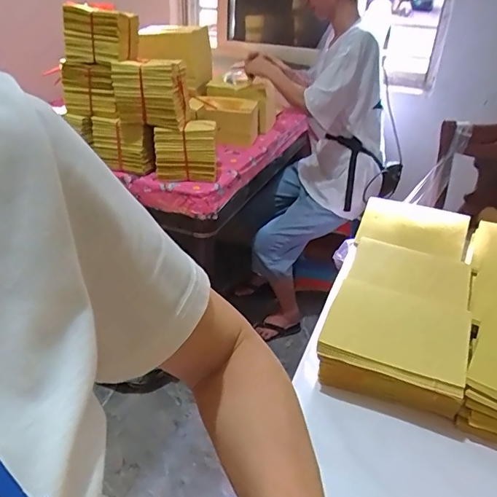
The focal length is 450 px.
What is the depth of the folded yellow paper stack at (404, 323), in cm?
63.6
